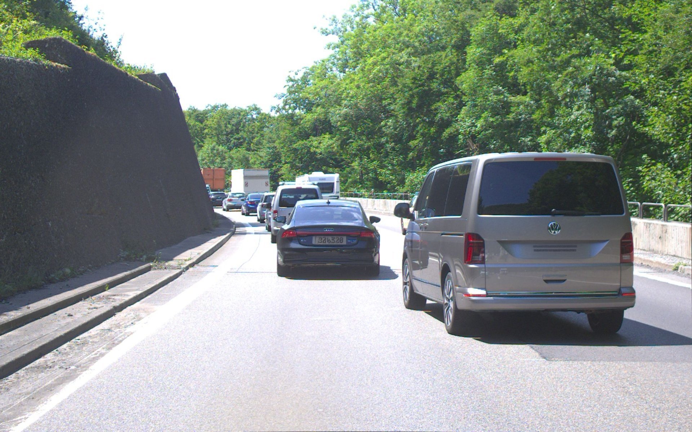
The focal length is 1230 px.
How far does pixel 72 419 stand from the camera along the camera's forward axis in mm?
8295

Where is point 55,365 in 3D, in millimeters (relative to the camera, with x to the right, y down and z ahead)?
(-2511, 1333, 10761)

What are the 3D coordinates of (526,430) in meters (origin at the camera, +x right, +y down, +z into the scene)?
(1.17, 1.39, 7.89)

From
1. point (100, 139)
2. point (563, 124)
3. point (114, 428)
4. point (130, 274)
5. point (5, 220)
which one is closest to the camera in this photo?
point (114, 428)

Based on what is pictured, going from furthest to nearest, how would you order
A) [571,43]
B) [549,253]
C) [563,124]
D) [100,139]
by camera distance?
[563,124] > [571,43] > [100,139] > [549,253]

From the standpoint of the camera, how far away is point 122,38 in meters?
54.1

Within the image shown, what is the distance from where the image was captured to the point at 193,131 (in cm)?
4879

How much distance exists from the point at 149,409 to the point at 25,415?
33.3 inches

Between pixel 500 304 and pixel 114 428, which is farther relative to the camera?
pixel 500 304

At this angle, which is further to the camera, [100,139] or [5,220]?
[100,139]

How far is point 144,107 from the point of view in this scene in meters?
33.2

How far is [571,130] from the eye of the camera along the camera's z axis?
170 feet

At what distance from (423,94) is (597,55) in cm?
2966

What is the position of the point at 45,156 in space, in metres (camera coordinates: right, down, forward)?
(-4.59, -0.85, 19.00)

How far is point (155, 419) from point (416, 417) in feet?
5.74

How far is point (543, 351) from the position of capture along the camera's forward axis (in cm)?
1195

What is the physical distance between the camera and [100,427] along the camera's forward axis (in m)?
7.96

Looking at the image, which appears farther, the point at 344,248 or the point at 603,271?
the point at 344,248

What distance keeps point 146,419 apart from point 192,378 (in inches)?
72.4

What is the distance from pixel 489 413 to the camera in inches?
336

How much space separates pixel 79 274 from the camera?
732 inches

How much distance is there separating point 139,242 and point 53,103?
453 centimetres

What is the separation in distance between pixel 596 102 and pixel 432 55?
33.7m
